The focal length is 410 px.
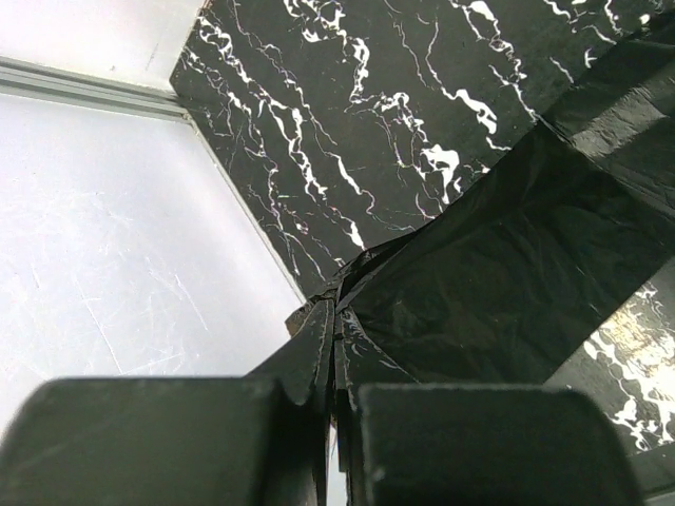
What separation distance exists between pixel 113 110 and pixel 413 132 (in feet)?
1.417

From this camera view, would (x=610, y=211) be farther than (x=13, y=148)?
No

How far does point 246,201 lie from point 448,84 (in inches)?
11.95

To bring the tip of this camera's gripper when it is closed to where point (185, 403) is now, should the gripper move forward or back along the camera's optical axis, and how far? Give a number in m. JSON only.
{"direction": "back", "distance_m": 0.116}

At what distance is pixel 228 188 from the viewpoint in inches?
22.82

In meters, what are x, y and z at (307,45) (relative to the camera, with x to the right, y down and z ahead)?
(-0.036, -0.243, 0.469)

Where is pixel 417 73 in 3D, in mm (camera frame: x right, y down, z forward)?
(76, -178, 396)

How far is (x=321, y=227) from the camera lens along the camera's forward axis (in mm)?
488

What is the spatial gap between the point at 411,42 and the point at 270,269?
1.039 ft

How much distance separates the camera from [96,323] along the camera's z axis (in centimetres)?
38.5

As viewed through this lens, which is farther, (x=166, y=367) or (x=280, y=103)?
(x=280, y=103)

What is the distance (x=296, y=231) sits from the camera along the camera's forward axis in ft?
1.681

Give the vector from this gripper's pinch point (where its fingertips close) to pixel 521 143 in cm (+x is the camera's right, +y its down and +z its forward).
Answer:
(16.0, -11.7, 20.4)

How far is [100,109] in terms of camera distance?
1.829 ft

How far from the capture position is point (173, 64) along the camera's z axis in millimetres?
621

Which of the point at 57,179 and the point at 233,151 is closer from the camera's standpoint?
the point at 57,179

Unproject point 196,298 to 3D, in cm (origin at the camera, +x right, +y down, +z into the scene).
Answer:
(-16.3, 4.8, 47.1)

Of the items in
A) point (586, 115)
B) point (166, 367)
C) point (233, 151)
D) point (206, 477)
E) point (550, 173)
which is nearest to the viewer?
point (206, 477)

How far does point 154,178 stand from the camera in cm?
54.3

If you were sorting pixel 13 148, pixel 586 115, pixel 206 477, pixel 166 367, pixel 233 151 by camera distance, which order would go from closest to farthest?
1. pixel 206 477
2. pixel 586 115
3. pixel 166 367
4. pixel 13 148
5. pixel 233 151

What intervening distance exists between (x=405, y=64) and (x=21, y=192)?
0.409 metres

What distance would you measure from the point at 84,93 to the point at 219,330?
0.369m

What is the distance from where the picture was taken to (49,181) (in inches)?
17.43

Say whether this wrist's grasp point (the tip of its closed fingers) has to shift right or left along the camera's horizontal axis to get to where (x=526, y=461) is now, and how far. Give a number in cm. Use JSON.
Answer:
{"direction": "right", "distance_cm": 1.6}

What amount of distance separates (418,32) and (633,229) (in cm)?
25.8

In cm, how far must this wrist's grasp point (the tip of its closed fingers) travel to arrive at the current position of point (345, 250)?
32.3

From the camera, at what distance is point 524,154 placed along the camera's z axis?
1.164 ft
